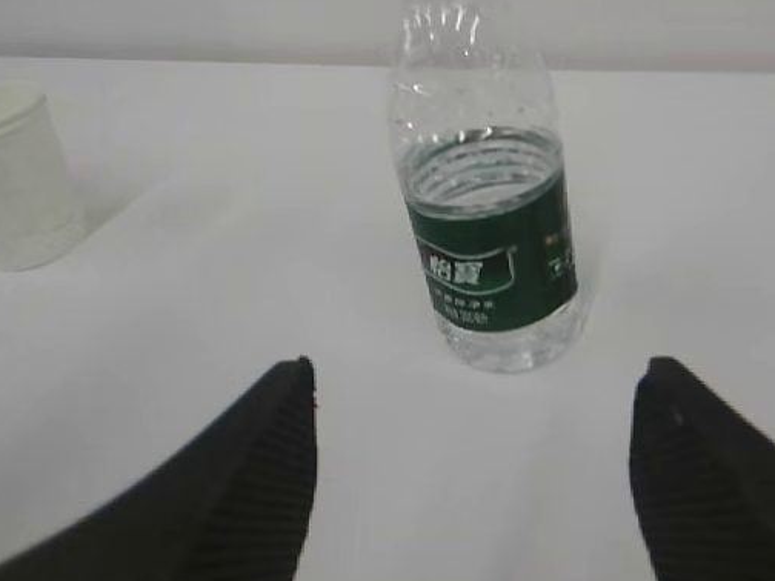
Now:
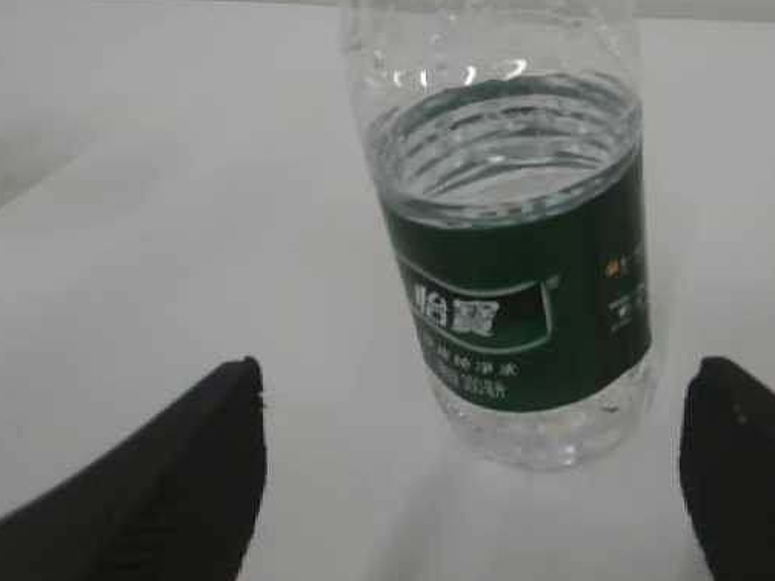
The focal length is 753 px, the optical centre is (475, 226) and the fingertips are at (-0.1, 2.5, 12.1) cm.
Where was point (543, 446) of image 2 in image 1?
[511, 355]
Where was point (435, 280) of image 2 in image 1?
[443, 251]
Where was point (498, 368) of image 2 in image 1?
[483, 304]
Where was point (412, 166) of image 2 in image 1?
[425, 185]
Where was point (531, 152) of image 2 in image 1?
[498, 175]
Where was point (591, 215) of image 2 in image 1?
[534, 209]
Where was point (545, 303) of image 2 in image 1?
[509, 262]
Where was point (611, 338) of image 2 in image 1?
[551, 284]
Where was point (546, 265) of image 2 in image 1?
[509, 239]
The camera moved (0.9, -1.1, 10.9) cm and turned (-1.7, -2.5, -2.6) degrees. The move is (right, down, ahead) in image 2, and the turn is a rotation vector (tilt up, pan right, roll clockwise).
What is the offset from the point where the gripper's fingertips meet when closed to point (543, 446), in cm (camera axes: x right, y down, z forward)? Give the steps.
Same point in image 1: (511, 355)
Lens distortion: small
Without the rotation = (511, 355) rotated by (1.7, 2.5, 2.6) degrees = (538, 335)
Parallax in y = 335 − 446 = -111 px
Pixels from centre = 335 − 226 = 109 px
Depth = (focal length × move down − pixels from centre × move ahead) / parallax = (753 × (-1.1) − 109 × 10.9) / (-111) = (-828.3 − 1188.1) / (-111) = -2016.4 / (-111) = 18.2 cm
Right of the camera = (x − centre x) × depth / focal length = (543 − 475) × 18.2 / 753 = 1.6 cm
Down from the camera = (y − centre y) × depth / focal length = (446 − 226) × 18.2 / 753 = 5.3 cm
From the fingertips = (right, down, depth) − fingertips = (1.6, 5.3, 18.2) − (-0.1, 2.5, 12.1) = (1.7, 2.8, 6.1) cm
Between the fingers? no
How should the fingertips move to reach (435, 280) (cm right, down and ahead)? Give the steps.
Same point in image 1: (443, 251)
Lens distortion: small
Without the rotation = (443, 251) rotated by (1.7, 2.5, 2.6) degrees = (475, 228)
Parallax in y = 228 − 280 = -52 px
Pixels from centre = 228 − 226 = 2 px
Depth = (focal length × move down − pixels from centre × move ahead) / parallax = (753 × (-1.1) − 2 × 10.9) / (-52) = (-828.3 − 21.8) / (-52) = -850.1 / (-52) = 16.3 cm
Right of the camera = (x − centre x) × depth / focal length = (435 − 475) × 16.3 / 753 = -0.9 cm
Down from the camera = (y − centre y) × depth / focal length = (280 − 226) × 16.3 / 753 = 1.2 cm
From the fingertips = (right, down, depth) − fingertips = (-0.9, 1.2, 16.3) − (-0.1, 2.5, 12.1) = (-0.8, -1.3, 4.2) cm
Between the fingers? no
